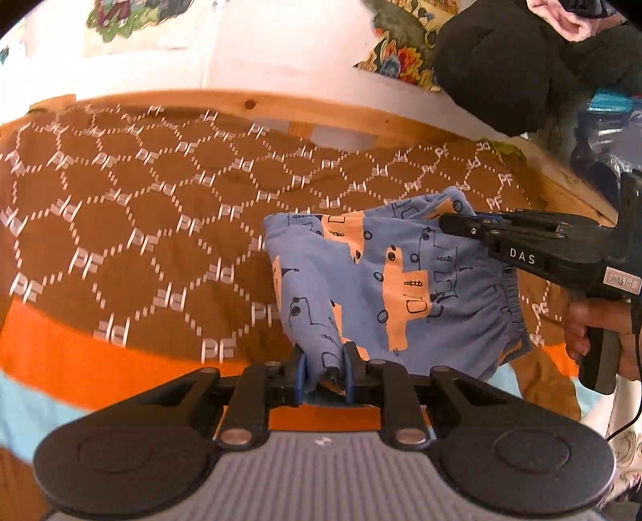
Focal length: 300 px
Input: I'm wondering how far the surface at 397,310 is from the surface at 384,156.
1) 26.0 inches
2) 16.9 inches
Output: 2
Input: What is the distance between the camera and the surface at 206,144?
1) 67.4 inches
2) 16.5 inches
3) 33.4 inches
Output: 2
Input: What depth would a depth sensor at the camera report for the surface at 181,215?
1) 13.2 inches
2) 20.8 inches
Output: 1
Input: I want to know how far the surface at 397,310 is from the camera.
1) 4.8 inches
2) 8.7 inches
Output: 2
